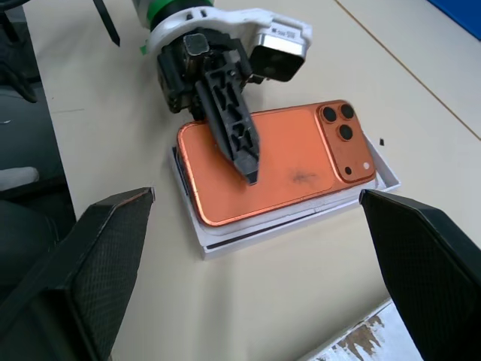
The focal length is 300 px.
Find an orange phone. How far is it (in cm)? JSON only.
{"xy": [314, 150], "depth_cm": 22.7}
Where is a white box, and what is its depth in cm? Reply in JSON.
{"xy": [218, 241], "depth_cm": 20.3}
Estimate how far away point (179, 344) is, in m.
0.186
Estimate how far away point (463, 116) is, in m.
0.341
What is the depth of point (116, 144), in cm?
23.8
